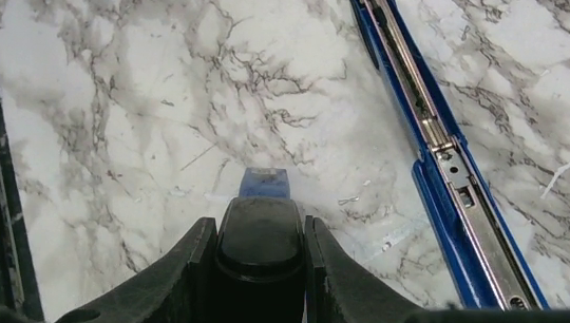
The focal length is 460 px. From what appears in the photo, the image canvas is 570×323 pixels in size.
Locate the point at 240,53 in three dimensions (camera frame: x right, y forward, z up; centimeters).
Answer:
(-3.4, 35.0, 8.2)

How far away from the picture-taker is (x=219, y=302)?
124 mm

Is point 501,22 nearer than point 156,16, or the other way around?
point 501,22

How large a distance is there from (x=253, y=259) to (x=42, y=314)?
9.33 inches

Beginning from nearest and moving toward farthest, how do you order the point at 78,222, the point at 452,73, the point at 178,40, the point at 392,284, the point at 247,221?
the point at 247,221 < the point at 392,284 < the point at 452,73 < the point at 78,222 < the point at 178,40

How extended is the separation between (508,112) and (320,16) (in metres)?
0.152

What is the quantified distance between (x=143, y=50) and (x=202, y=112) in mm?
97

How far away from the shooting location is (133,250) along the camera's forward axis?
11.61 inches

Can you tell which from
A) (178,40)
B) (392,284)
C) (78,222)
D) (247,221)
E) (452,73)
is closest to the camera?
(247,221)

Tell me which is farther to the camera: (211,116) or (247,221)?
(211,116)

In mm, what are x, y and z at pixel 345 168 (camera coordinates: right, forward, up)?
(37, 280, -4)

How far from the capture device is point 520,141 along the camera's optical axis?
0.845ft

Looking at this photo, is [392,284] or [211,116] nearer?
[392,284]

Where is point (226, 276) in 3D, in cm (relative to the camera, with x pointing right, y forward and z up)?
(-1.6, 12.3, -3.1)

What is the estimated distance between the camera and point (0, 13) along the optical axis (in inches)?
18.79

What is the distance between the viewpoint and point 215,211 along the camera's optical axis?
0.291m

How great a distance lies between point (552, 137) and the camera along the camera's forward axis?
253mm

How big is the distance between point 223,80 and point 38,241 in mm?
175

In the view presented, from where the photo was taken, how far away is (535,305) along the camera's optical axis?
195 mm

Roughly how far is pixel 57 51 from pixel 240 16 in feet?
0.590

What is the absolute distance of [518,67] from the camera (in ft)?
0.917

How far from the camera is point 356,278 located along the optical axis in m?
0.093

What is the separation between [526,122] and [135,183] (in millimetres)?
252
